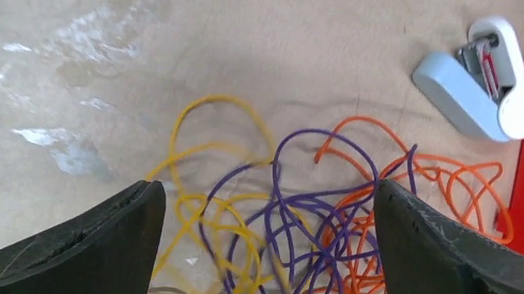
Please work out how wide the small white stapler is. [centimetres] Just the number. -> 4.8
How far into the scene is the small white stapler, counting from the camera, in centimetres? Just the number. -> 23.5
